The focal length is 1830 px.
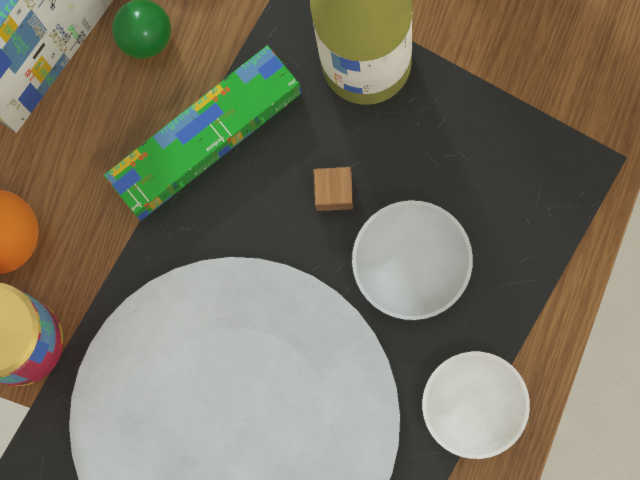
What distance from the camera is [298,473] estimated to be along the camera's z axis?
1.485m

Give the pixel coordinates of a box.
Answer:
(203, 133)

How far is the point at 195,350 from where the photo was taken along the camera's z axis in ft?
4.932

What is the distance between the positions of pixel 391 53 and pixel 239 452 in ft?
1.156

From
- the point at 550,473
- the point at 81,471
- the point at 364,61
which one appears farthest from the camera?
the point at 550,473

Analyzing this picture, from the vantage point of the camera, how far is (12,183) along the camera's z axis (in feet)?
5.041

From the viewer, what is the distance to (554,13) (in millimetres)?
1536

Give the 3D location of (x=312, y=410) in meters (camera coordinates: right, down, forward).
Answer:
(-0.006, 0.139, 1.492)

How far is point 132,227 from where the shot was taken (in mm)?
1526

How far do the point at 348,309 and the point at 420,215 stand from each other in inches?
3.84

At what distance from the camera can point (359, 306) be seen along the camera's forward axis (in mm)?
1506

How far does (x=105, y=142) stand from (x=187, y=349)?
0.190 metres

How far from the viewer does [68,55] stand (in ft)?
5.047

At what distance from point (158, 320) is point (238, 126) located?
0.565ft

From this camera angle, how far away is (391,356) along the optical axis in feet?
4.919

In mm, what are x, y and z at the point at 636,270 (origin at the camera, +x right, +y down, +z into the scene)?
(399, 38, 2302)

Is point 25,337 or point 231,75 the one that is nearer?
point 25,337
